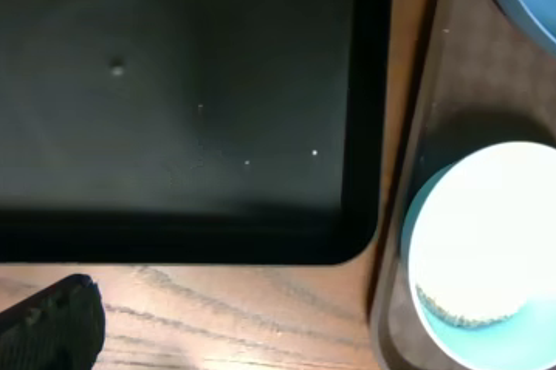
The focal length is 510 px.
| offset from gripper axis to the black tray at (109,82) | Left: 114 mm, down: 23 mm. |
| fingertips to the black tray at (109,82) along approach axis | 169 mm. |
